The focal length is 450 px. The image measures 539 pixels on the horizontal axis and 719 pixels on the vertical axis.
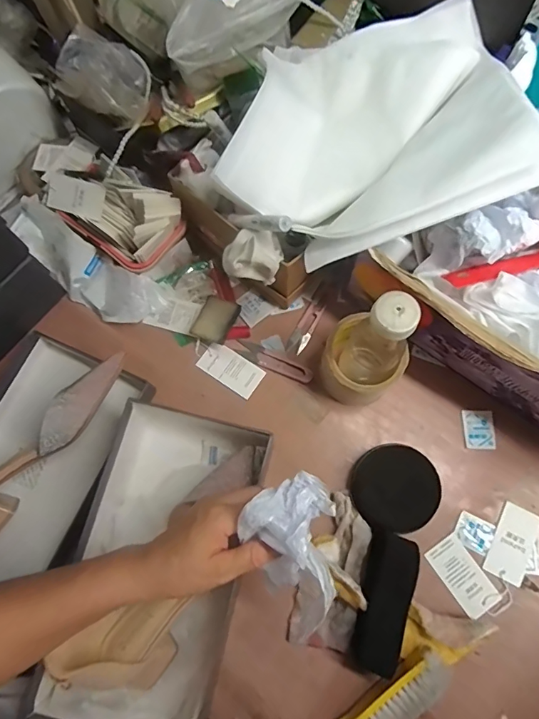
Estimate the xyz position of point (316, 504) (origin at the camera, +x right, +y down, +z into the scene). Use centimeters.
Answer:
(3.8, 11.7, 36.2)

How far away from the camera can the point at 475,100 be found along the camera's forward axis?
0.44m

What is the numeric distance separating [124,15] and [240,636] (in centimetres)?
74.4

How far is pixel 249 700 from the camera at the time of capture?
1.512 feet

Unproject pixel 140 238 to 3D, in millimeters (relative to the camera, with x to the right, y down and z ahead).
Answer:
(-150, -141, 524)

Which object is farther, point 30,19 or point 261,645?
point 30,19

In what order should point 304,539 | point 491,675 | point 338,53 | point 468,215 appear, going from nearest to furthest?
1. point 304,539
2. point 468,215
3. point 491,675
4. point 338,53

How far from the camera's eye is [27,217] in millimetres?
583

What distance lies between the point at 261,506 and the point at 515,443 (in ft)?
1.13

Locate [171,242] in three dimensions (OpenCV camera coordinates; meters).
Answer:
(-0.121, -0.145, 0.555)

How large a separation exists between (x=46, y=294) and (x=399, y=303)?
17.18 inches

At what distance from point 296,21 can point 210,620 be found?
712mm

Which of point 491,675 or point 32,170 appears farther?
point 32,170

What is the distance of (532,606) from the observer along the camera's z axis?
1.574 ft

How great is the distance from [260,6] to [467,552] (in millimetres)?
628

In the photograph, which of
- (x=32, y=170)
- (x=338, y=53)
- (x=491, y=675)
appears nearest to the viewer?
(x=491, y=675)

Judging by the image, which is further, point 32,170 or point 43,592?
point 32,170

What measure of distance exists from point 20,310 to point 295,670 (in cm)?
51.3

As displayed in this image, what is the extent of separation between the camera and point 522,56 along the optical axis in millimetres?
471

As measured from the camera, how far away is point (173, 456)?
52.6cm

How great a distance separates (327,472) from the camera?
51.6 cm

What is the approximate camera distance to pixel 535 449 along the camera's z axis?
0.53 metres

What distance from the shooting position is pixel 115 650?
0.42 metres
